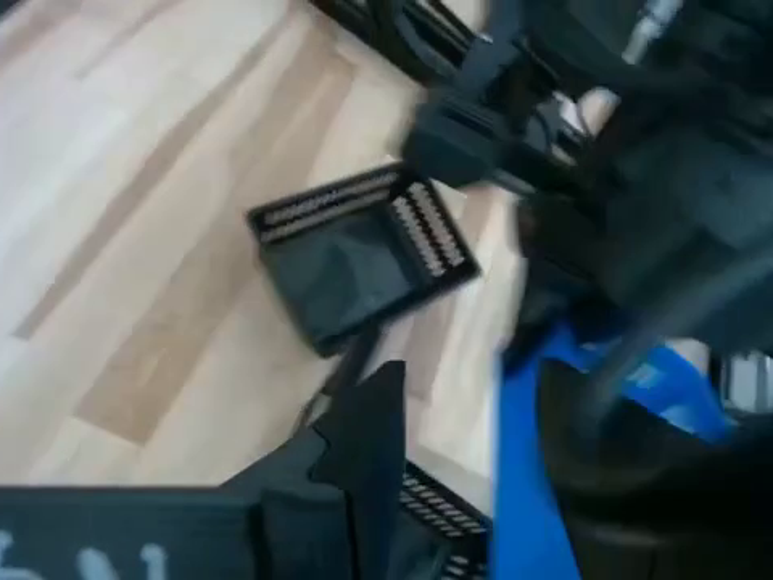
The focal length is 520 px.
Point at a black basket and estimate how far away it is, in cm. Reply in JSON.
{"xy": [363, 250], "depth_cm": 43.7}
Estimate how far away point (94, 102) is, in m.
0.37
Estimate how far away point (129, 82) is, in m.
0.39
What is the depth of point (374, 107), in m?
0.49
